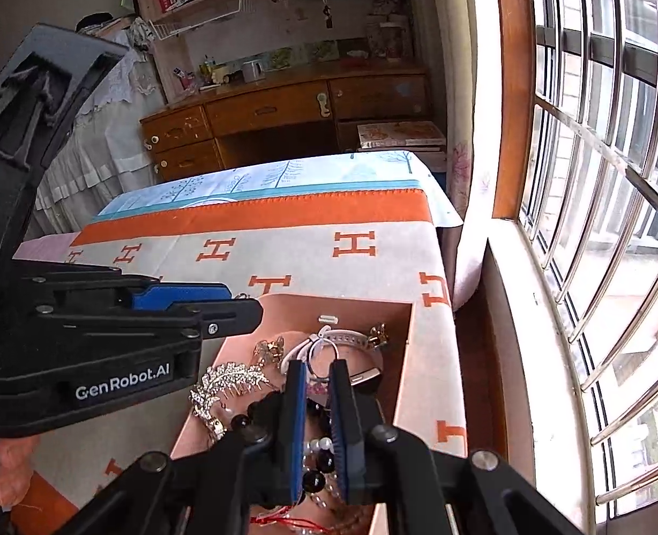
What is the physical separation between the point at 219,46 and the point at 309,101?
0.81 metres

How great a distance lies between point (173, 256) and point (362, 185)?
0.28m

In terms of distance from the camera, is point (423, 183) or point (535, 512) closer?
point (535, 512)

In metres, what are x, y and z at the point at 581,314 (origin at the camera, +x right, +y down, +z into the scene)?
(0.557, 0.095, 0.560)

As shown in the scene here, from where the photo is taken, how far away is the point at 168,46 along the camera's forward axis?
1.21 metres

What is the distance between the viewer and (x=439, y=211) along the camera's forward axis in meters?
0.60

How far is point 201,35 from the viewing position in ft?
4.32

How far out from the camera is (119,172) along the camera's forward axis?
1234mm

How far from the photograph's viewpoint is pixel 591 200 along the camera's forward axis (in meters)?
0.47

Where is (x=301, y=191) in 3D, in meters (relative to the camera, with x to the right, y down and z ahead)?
(-0.040, -0.113, 0.477)

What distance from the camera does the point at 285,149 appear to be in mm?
1295

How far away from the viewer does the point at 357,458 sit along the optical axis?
70 mm

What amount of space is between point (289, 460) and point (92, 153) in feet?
5.50

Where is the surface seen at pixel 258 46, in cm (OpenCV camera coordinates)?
(-34.5, -112.8, 136.2)

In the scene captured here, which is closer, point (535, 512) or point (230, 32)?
point (535, 512)

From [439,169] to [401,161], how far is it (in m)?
0.41

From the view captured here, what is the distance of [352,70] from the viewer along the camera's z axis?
0.98 meters

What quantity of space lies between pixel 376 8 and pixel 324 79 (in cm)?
57.6

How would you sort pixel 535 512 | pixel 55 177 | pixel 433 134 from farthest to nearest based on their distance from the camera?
pixel 55 177 > pixel 433 134 > pixel 535 512

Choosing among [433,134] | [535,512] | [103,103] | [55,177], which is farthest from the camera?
[55,177]

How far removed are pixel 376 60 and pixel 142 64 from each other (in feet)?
3.58

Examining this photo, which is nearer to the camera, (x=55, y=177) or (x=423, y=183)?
(x=423, y=183)

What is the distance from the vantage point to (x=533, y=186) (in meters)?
0.80
